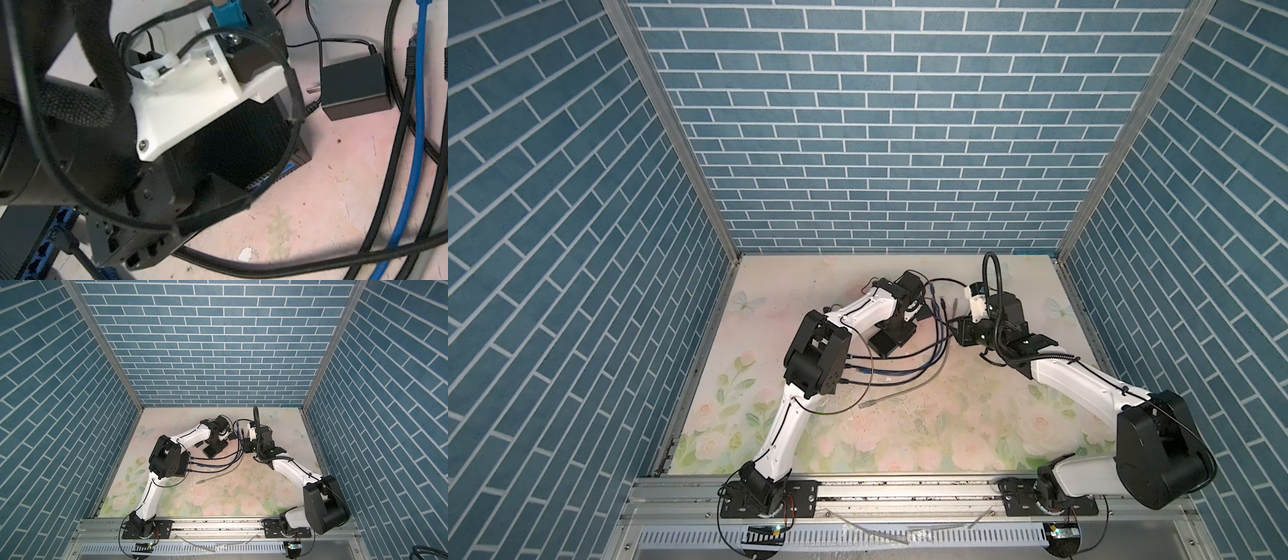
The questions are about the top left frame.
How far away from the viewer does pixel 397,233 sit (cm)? 20.1 cm
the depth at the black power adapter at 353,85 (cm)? 22.9 cm
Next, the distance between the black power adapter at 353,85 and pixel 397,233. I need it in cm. 9.9 cm
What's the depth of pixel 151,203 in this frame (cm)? 19.0 cm
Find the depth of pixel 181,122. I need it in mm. 180 mm
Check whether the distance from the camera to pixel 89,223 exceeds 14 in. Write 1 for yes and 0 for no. 0
